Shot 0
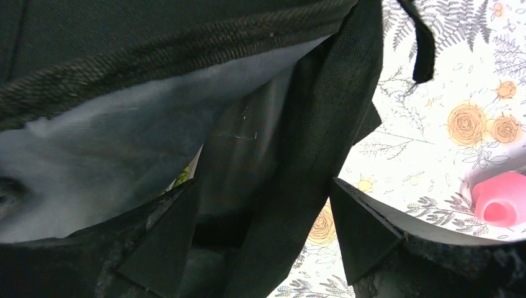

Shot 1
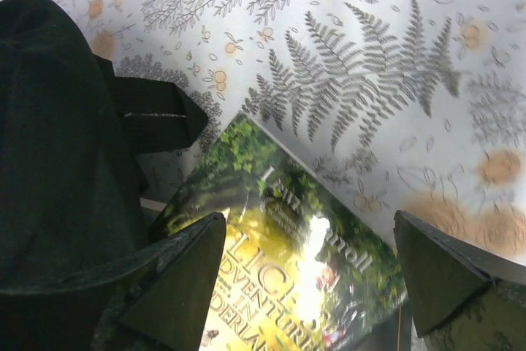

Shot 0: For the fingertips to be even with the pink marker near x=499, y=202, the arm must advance 2.9 centimeters.
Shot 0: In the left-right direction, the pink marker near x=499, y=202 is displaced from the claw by 19.7 centimeters right.
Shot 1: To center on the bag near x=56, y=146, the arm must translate left.
